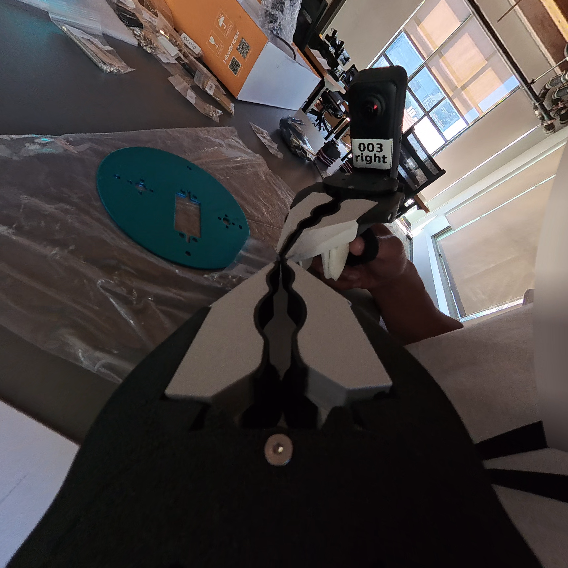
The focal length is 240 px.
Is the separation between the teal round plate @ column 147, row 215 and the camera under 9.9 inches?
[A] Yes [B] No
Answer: A
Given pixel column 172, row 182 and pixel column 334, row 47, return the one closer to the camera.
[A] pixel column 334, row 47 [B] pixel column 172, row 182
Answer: B
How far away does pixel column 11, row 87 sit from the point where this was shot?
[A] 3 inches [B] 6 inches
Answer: B
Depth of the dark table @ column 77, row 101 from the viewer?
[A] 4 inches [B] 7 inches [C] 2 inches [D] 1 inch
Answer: B
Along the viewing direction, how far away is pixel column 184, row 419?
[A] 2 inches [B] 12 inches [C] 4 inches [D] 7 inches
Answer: A
